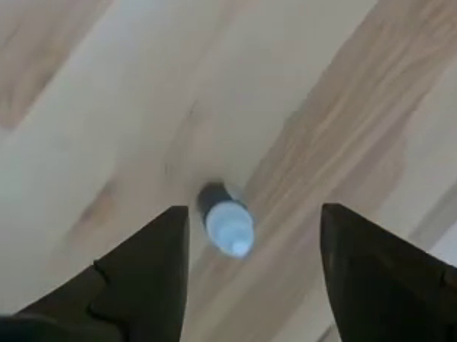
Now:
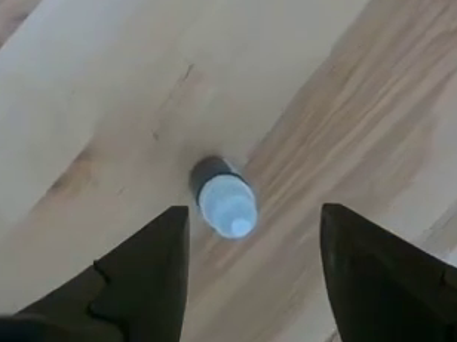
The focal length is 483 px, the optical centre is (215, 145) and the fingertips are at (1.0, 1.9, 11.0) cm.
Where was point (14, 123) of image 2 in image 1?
[47, 166]
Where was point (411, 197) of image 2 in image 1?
[391, 208]
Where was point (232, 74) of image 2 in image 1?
[228, 113]
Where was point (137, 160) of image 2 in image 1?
[151, 189]
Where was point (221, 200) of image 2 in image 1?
[224, 223]
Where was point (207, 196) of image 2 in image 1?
[212, 220]
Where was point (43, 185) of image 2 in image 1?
[74, 215]
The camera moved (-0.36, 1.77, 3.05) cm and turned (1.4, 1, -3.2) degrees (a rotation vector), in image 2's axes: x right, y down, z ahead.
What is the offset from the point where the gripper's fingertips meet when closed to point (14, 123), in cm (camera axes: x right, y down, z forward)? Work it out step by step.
Same point in image 1: (47, 166)
Lens distortion: small
Without the rotation = (47, 166) rotated by (-1.4, -1, 3.2) degrees = (36, 168)
Shift in y = 168 - 123 = 45 px
Pixels from centre = 168 - 145 = 23 px
Depth = (focal length * move down - pixels from centre * move ahead) / shift = (483 * 1.77 - 23 * 3.05) / 45 = (854.91 - 70.15) / 45 = 784.76 / 45 = 17.4 cm
Right of the camera = (x - centre x) * depth / focal length = (14 - 215) * 17.4 / 483 = -7.2 cm
Down from the camera = (y - centre y) * depth / focal length = (123 - 145) * 17.4 / 483 = -0.8 cm
From the fingertips = (right, down, depth) - fingertips = (-7.2, -0.8, 17.4) - (1.0, 1.9, 11.0) = (-8.2, -2.7, 6.4) cm
Would closing now pinch that exact spot? no
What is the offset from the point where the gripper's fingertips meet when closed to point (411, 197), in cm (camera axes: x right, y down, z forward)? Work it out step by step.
Same point in image 1: (391, 208)
Lens distortion: small
Without the rotation = (391, 208) rotated by (-1.4, -1, 3.2) degrees = (378, 229)
Shift in x = 378 - 411 = -33 px
Pixels from centre = 378 - 215 = 163 px
Depth = (focal length * move right - pixels from centre * move ahead) / shift = (483 * (-0.36) - 163 * 3.05) / (-33) = (-173.88 - 497.15) / (-33) = -671.03 / (-33) = 20.3 cm
Right of the camera = (x - centre x) * depth / focal length = (411 - 215) * 20.3 / 483 = 8.2 cm
Down from the camera = (y - centre y) * depth / focal length = (197 - 145) * 20.3 / 483 = 2.2 cm
From the fingertips = (right, down, depth) - fingertips = (8.2, 2.2, 20.3) - (1.0, 1.9, 11.0) = (7.2, 0.3, 9.3) cm
Would closing now pinch that exact spot? no
